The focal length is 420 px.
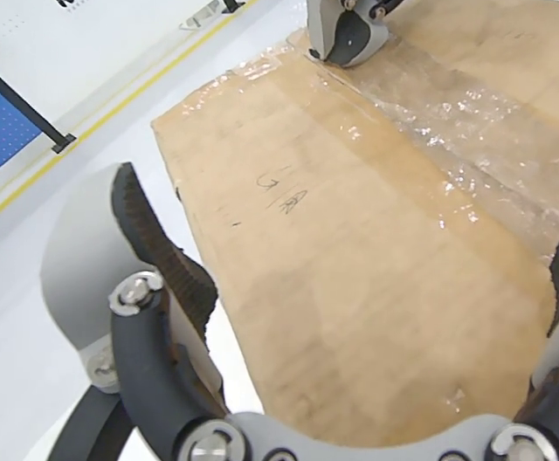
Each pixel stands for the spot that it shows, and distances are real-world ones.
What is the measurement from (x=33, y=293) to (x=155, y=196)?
1.866ft

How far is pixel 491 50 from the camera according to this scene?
7.55 inches

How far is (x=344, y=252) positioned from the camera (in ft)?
0.535

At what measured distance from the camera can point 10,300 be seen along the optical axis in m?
1.828

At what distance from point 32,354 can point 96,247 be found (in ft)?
5.535

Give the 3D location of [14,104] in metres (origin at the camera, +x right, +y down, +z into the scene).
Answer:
(-1.408, -0.676, 2.406)

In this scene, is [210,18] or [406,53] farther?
[210,18]

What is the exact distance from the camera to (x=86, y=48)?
2496 mm

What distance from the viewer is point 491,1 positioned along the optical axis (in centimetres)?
22.0

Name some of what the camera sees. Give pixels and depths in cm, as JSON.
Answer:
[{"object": "brown cardboard box", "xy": [520, 131], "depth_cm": 15.2}]

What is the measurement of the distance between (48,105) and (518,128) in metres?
2.820

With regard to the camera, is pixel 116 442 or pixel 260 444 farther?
pixel 116 442

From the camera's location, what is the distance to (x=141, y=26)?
2.625m

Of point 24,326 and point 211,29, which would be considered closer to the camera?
point 24,326

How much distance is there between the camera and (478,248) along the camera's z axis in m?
0.135

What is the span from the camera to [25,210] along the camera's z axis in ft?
7.571

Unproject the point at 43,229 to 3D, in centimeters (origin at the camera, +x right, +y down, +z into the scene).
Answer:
(-105.5, -1.3, 209.4)

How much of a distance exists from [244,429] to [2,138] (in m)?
2.853
